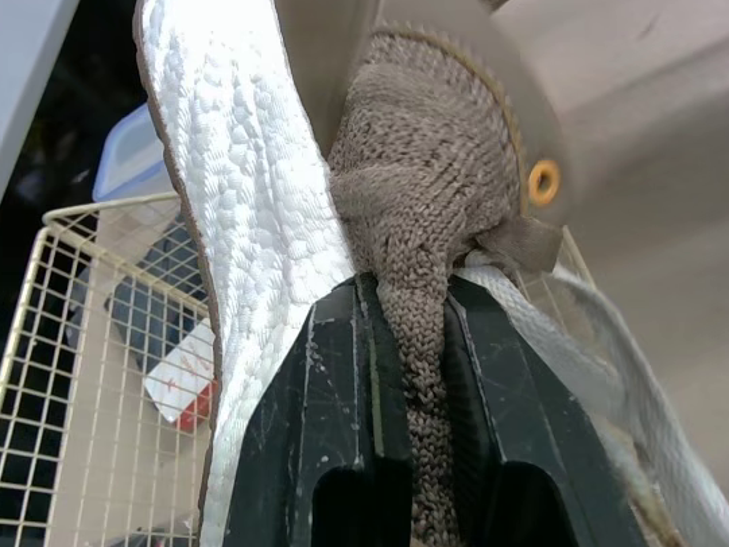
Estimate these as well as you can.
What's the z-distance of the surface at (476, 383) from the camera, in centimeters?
6.5cm.
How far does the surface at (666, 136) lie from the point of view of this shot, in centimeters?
34.9cm.
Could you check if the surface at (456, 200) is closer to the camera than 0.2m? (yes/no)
Yes.
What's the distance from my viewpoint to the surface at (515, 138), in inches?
3.8in.
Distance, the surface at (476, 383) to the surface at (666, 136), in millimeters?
353mm.
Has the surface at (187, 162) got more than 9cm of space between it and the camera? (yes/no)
Yes.
